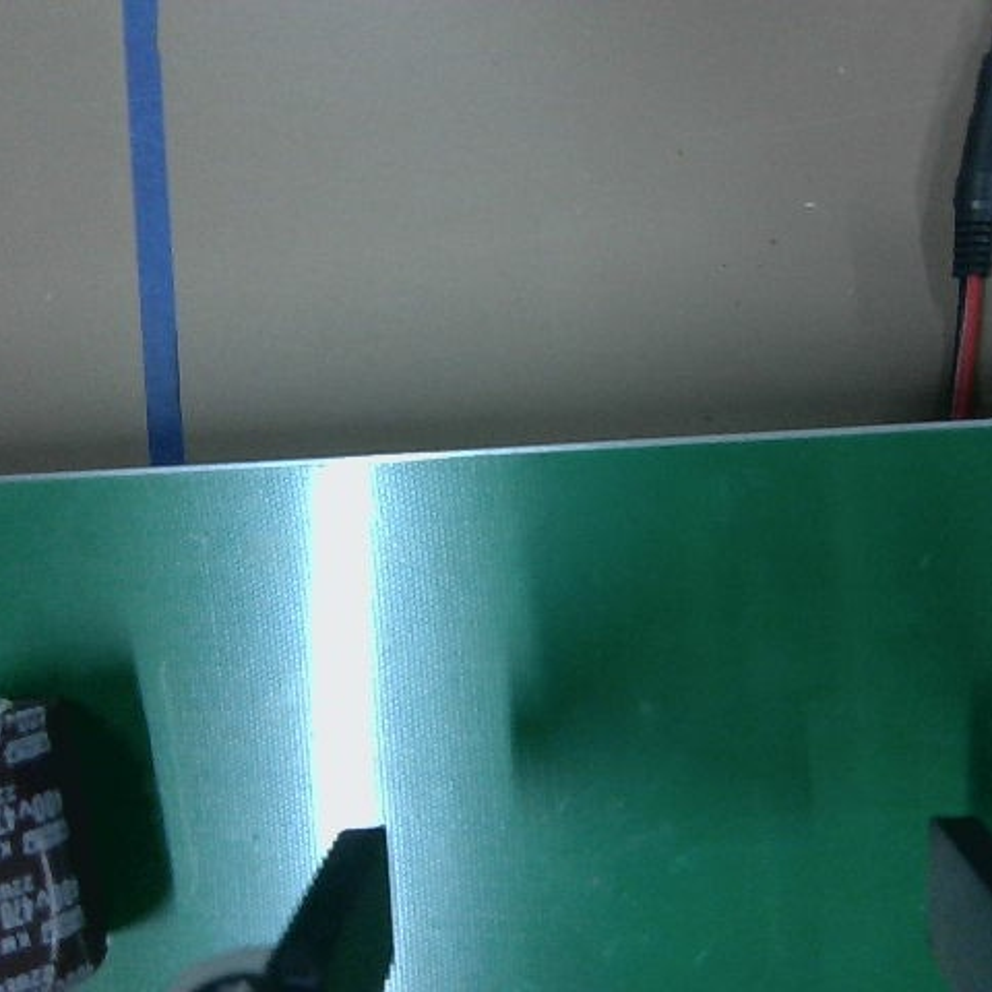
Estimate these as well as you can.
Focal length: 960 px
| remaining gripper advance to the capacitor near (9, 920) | 15 millimetres |
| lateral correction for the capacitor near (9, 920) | left |
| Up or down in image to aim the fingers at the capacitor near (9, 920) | down |
